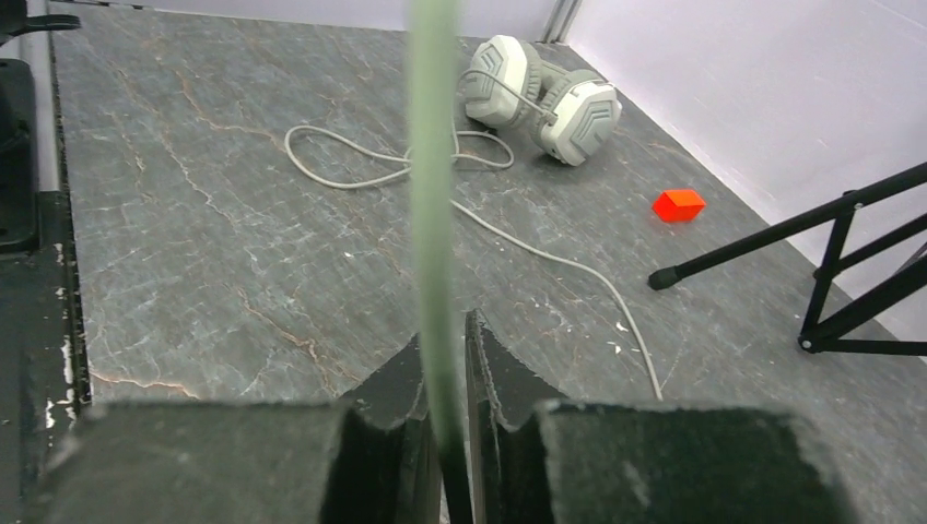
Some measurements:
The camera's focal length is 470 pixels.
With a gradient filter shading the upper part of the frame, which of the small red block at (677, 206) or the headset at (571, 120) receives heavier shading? the headset
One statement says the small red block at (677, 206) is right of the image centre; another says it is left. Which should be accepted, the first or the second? the first
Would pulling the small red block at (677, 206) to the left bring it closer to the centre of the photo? yes
